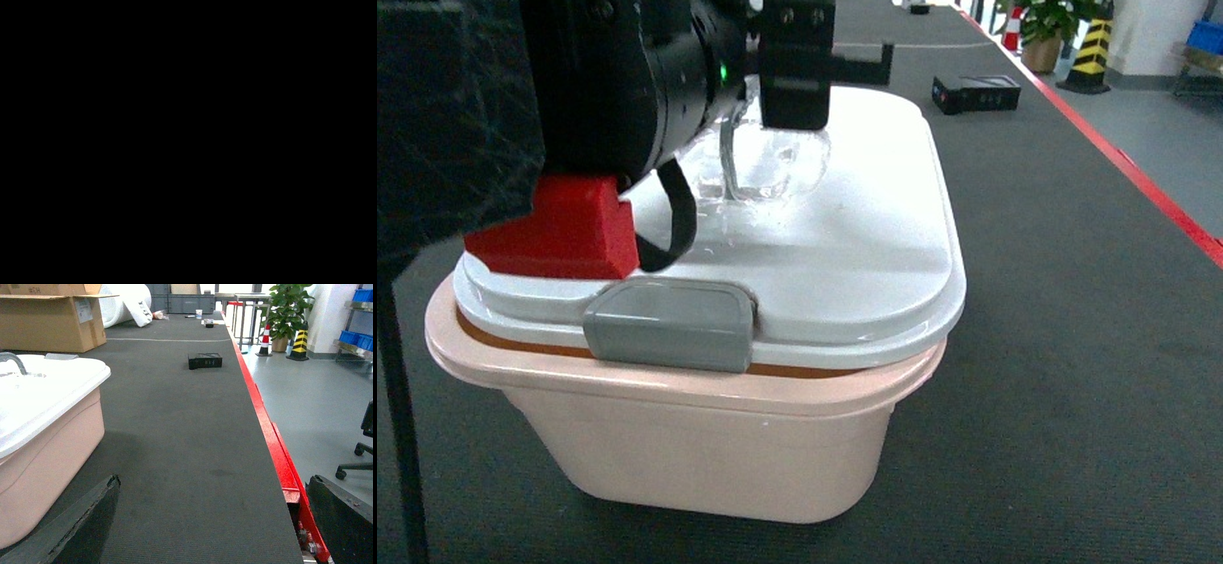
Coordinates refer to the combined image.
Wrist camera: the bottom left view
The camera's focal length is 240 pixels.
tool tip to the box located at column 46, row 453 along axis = 17.2 cm
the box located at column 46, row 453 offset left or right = Left: 20.0 cm
